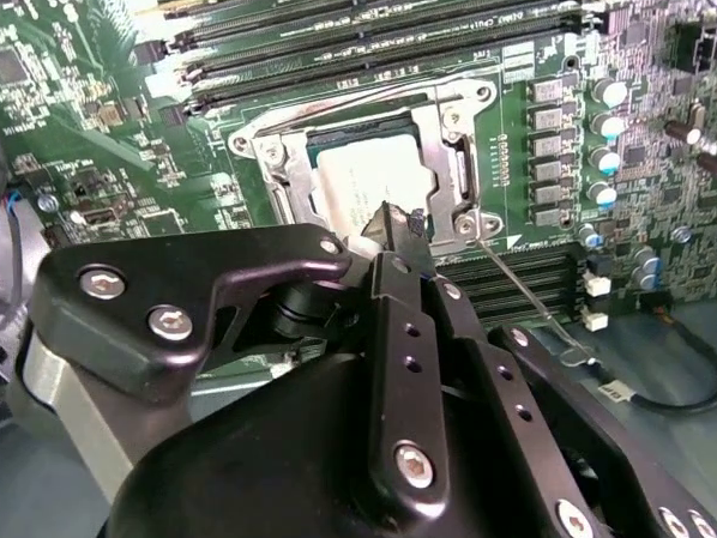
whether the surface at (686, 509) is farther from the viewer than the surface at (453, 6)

No

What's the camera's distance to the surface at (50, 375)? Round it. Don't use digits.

Seven centimetres

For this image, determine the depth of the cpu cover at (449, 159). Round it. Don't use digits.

Eighteen centimetres

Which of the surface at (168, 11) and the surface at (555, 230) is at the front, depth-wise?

The surface at (168, 11)

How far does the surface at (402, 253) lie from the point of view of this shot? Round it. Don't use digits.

Thirteen centimetres

